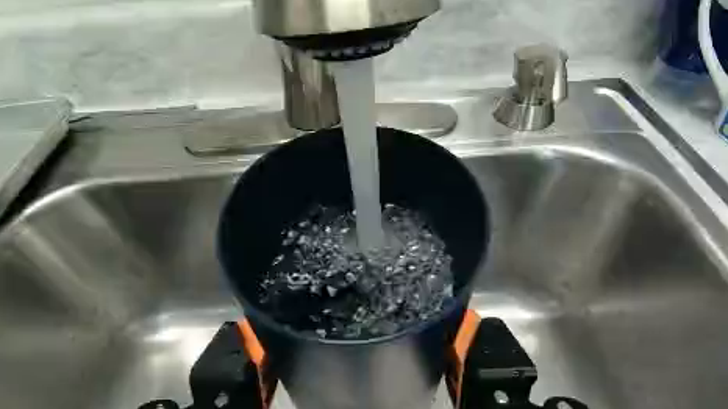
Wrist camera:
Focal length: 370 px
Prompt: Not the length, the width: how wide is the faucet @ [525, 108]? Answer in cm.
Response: 4.4 centimetres

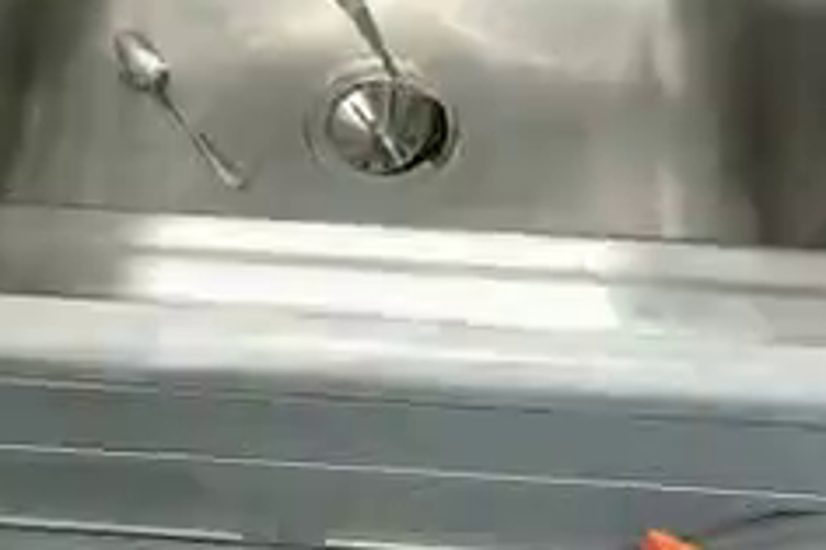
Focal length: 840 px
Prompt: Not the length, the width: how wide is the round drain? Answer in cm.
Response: 9.2 centimetres

